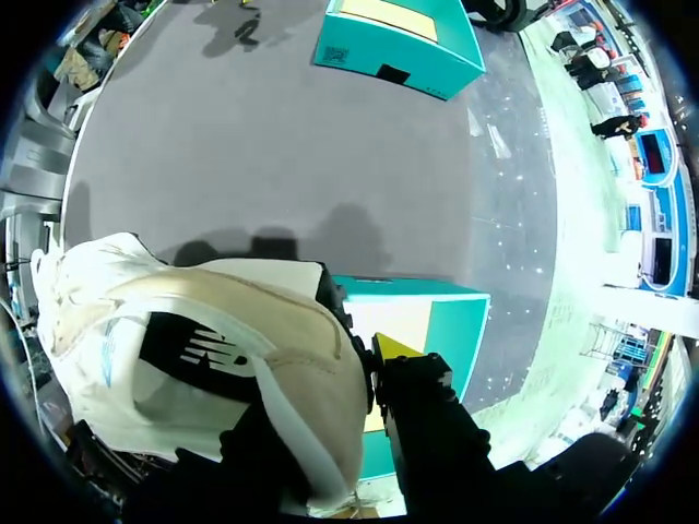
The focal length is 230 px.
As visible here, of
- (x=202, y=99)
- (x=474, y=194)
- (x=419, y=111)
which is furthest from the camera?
(x=474, y=194)

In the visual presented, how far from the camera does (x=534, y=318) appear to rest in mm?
534

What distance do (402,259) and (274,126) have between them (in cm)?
32.3

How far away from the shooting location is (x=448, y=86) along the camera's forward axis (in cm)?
35.5

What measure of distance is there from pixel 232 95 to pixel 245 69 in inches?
2.74

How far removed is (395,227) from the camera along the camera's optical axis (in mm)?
397

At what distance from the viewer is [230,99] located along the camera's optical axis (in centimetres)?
31.1

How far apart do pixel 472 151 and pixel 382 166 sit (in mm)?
233

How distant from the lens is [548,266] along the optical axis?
538mm

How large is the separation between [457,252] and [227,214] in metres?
0.427

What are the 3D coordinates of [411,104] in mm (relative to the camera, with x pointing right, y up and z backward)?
(120, 301, -393)

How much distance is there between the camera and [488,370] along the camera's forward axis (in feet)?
1.623

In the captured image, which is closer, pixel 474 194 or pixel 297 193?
pixel 297 193

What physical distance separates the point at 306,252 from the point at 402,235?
0.552 ft

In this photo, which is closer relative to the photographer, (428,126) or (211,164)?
(211,164)

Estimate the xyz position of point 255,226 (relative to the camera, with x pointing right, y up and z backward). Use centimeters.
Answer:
(-15.3, 4.0, -34.1)

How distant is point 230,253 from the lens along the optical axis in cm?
33.4

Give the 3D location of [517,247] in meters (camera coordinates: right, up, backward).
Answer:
(0.423, 0.011, -0.485)

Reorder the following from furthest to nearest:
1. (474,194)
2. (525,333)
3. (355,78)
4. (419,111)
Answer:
(525,333)
(474,194)
(419,111)
(355,78)

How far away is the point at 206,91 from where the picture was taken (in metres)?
0.295

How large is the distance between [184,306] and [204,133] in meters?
0.379

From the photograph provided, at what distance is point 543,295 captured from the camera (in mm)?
539

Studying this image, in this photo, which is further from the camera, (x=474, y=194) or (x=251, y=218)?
(x=474, y=194)
